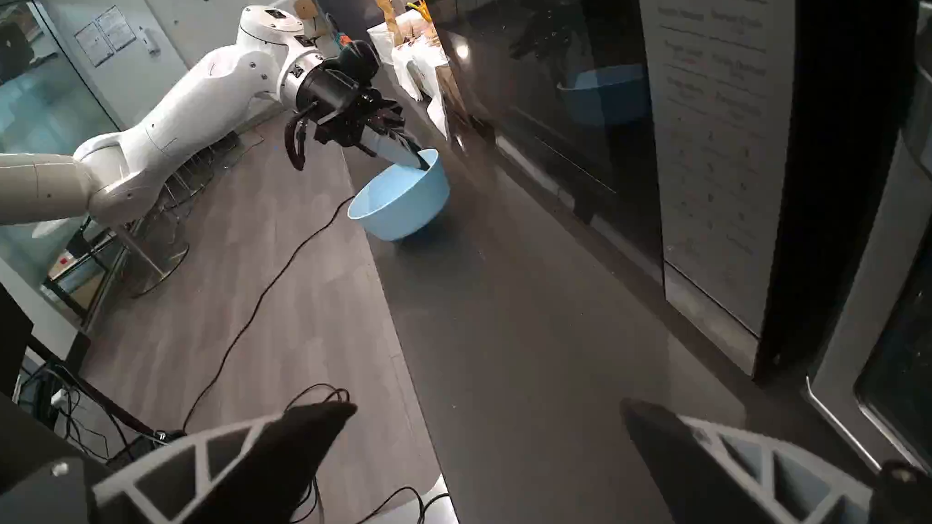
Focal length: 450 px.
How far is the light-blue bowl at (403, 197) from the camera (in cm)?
48.6
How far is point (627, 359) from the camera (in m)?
0.316
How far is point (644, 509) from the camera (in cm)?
24.5
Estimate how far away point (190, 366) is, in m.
2.006
